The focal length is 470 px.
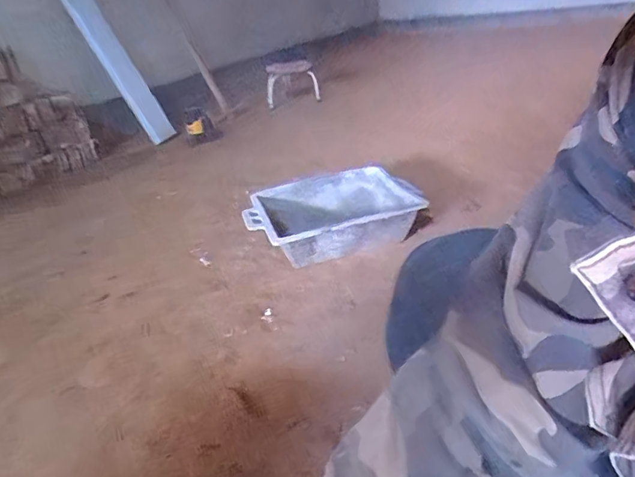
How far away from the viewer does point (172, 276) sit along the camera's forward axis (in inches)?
54.80

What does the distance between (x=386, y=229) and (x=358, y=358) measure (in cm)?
49.5

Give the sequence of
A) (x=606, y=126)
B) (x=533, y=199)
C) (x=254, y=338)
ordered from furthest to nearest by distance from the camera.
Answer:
(x=254, y=338), (x=533, y=199), (x=606, y=126)

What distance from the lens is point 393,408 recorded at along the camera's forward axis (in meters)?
0.34

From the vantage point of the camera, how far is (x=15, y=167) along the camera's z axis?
229.2 cm

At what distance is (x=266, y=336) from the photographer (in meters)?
1.07

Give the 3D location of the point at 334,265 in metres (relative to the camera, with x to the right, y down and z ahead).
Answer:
(0.047, 0.078, 1.334)

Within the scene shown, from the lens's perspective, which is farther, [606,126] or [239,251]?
[239,251]

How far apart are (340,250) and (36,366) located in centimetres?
79.9

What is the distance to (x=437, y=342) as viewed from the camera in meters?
0.33

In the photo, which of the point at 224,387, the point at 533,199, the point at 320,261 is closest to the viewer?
the point at 533,199

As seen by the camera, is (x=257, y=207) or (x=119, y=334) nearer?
(x=119, y=334)

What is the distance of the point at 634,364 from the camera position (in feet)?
0.68

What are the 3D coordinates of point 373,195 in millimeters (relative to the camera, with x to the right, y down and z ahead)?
(196, -150, 1635)

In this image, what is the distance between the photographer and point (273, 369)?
3.124 feet

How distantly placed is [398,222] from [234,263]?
49.8cm

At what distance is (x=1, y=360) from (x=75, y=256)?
1.661 feet

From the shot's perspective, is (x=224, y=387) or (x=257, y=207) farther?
(x=257, y=207)

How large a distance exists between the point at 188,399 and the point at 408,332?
650 millimetres

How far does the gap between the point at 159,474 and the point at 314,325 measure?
0.45 metres

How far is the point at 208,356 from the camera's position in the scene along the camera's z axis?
3.333 ft

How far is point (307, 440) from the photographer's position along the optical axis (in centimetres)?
79.4

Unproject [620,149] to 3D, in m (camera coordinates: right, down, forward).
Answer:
(0.147, -0.043, 0.227)
